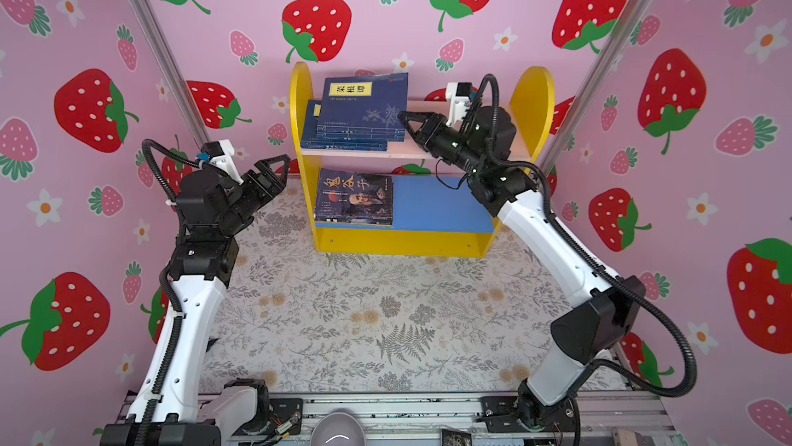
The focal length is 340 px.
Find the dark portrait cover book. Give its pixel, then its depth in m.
(343, 196), 0.933 m
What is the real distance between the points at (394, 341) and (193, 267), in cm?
56.0
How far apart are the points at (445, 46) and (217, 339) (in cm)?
98.7
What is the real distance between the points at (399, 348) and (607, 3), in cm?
102.2
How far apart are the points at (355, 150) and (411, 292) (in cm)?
46.2
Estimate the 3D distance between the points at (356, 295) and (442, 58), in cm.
71.3
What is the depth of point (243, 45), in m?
0.922
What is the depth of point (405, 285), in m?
0.962
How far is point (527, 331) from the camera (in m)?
0.881
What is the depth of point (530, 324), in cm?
89.4
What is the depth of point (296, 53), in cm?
93.7
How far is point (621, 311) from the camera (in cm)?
49.0
